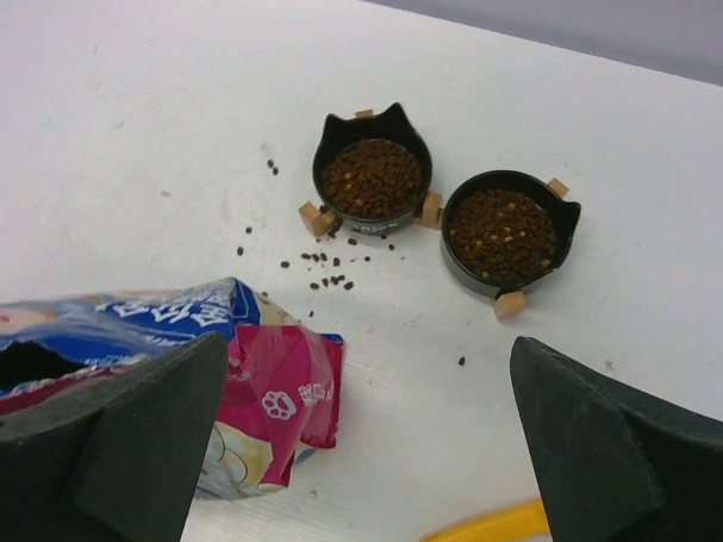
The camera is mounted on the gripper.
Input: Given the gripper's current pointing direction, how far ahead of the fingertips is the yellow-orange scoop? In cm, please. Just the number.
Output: 1.7
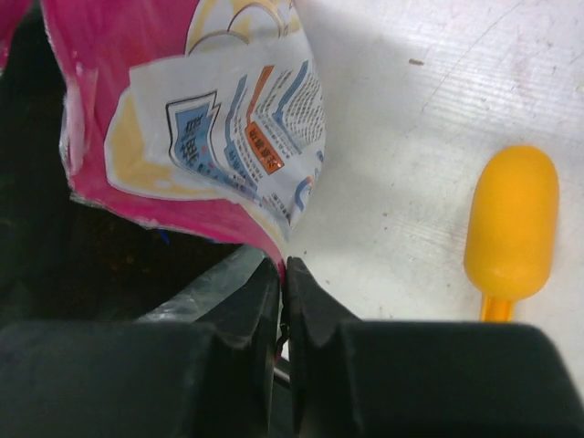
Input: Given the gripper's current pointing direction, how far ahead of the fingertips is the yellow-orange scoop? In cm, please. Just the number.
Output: 8.7
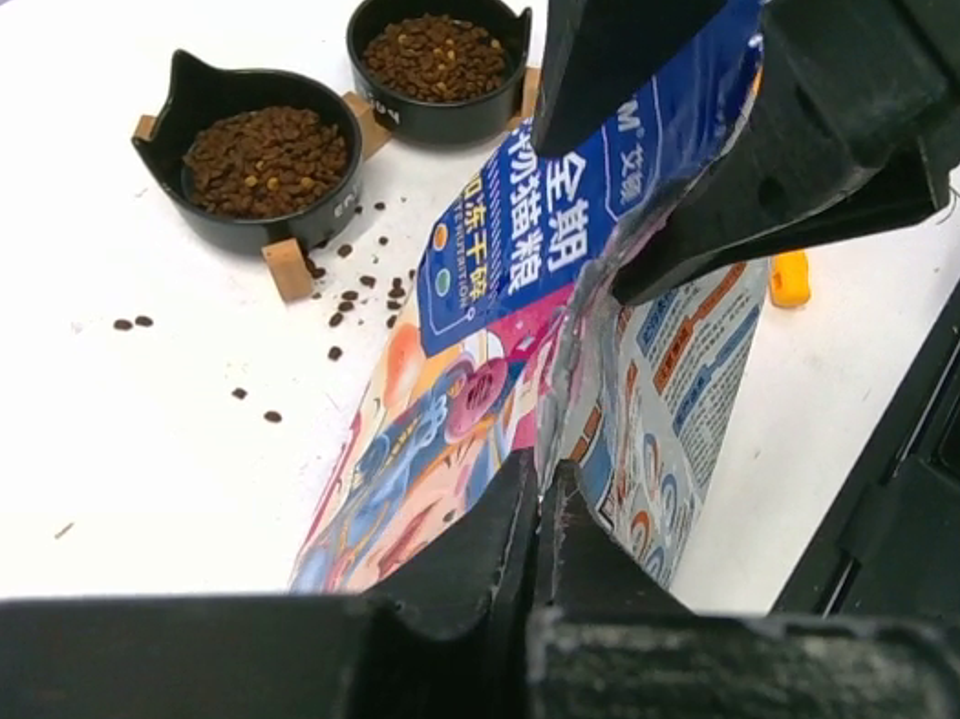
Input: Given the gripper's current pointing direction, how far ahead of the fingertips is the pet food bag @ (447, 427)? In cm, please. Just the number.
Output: 6.0
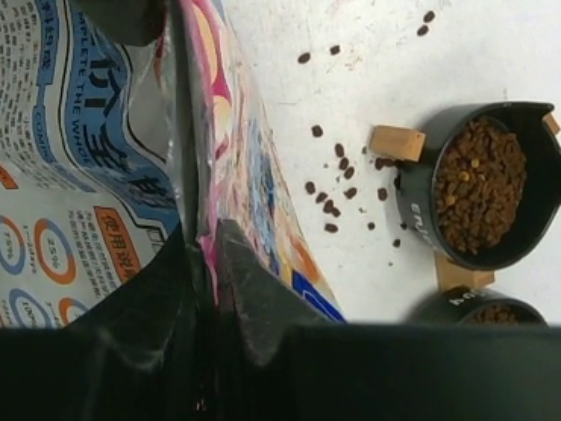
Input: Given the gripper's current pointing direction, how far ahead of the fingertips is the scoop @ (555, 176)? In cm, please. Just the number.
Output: 20.0
